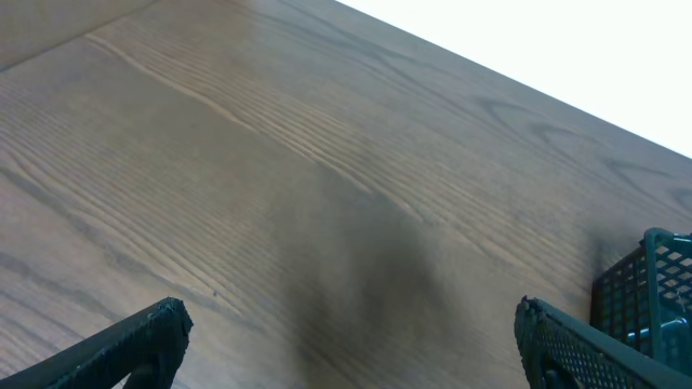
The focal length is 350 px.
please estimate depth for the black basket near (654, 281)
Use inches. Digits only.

11.6

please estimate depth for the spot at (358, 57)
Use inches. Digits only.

21.1

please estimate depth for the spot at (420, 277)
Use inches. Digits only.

13.6

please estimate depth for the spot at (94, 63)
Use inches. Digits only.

17.4

